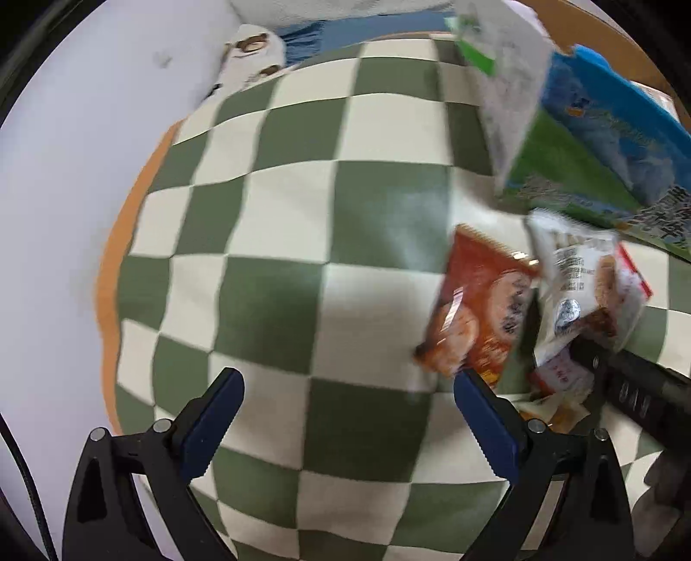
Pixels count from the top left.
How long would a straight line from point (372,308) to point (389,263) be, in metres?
0.027 m
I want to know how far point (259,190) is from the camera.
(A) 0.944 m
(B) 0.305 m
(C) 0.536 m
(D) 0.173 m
D
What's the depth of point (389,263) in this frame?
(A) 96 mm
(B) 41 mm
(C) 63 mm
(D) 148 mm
D
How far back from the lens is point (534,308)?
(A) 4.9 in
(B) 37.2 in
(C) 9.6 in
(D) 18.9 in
A
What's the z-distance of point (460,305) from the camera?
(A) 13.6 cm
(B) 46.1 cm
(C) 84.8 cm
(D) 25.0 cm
A
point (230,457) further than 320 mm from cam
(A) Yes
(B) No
B
